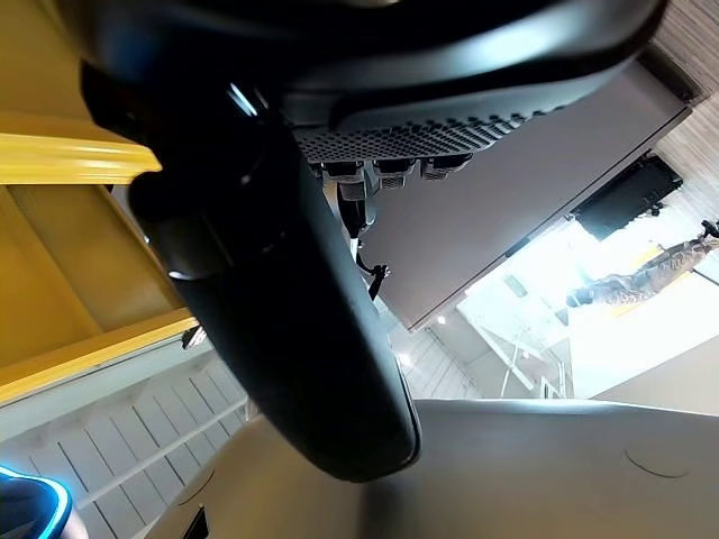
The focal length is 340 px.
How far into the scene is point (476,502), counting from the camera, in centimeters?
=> 8.3 centimeters
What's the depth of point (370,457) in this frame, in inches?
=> 2.8 inches
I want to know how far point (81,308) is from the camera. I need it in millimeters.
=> 500 millimeters
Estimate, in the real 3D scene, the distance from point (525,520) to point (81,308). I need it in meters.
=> 0.616 meters
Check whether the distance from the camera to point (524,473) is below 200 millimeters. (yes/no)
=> Yes
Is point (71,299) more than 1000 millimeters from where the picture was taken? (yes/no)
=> No
